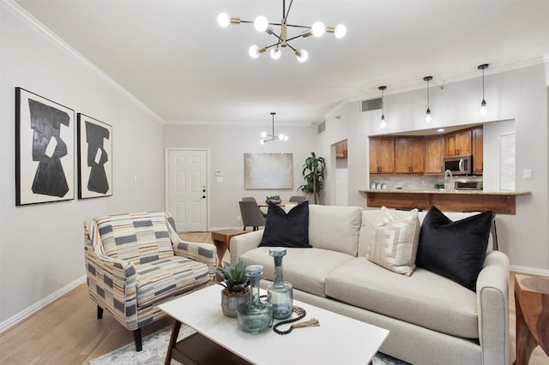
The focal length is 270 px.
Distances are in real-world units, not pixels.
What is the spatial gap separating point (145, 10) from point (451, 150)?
18.2ft

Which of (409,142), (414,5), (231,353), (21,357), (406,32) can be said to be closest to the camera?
(231,353)

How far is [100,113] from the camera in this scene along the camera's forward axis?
142 inches

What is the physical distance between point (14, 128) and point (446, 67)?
183 inches

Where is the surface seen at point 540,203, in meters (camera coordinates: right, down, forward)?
(3.25, 0.26, 3.33)

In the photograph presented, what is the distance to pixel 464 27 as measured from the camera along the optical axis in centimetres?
261

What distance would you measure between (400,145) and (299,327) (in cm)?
544

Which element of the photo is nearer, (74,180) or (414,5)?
(414,5)

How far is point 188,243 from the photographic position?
2.54 meters

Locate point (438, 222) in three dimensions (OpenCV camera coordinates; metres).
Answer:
(1.18, 0.29, 1.95)

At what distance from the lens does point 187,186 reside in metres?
6.40

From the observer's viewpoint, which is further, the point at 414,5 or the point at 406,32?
the point at 406,32

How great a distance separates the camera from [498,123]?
153 inches

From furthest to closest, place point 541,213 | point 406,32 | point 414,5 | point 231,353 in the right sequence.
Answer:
point 541,213, point 406,32, point 414,5, point 231,353

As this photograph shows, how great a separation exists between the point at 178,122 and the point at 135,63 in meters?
3.12

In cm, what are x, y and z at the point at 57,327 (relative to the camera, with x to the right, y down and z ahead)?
(-172, 115, 216)

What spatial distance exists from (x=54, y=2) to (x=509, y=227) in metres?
5.39

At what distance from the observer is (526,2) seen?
224 centimetres

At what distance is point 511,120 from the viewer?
3553 mm

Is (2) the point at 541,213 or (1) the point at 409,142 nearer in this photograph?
(2) the point at 541,213

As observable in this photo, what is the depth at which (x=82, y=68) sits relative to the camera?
3.23 m

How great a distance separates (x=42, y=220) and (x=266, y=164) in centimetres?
460

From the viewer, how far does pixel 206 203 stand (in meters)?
6.45
